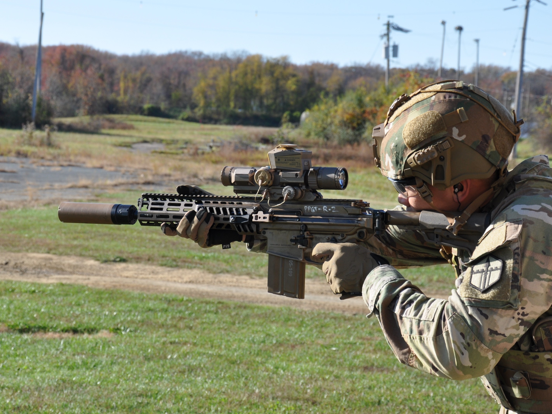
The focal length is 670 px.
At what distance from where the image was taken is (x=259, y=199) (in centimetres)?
437

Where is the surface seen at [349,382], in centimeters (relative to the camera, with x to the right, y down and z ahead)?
(88, 210, 798)

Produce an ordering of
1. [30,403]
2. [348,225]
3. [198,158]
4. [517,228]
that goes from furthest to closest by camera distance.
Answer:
[198,158] → [30,403] → [348,225] → [517,228]

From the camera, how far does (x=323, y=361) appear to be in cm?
904

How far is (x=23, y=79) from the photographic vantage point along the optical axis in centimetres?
7692

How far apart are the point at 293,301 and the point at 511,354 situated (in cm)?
1068

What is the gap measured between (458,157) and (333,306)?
1025cm

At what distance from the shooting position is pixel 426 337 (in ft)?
8.33

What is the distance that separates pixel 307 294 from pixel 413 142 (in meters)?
11.1

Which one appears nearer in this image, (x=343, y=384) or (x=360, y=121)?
(x=343, y=384)

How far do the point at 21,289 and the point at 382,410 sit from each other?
7.89 metres

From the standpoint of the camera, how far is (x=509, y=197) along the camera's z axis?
107 inches

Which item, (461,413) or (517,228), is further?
(461,413)

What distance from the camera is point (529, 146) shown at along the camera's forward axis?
61995 millimetres

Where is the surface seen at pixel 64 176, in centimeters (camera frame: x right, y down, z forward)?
(-1006, -143, 3182)

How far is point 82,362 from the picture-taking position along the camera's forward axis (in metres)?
8.22

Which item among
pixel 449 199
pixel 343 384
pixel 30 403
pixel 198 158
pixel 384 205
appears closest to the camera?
pixel 449 199

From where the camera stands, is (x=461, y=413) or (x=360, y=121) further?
(x=360, y=121)

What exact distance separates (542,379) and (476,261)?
57 centimetres

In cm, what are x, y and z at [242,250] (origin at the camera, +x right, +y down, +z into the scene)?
(-89, 115, 1774)

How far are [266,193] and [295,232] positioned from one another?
0.33 m

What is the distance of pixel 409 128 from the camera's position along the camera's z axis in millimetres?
2899

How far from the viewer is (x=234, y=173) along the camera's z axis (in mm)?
4412
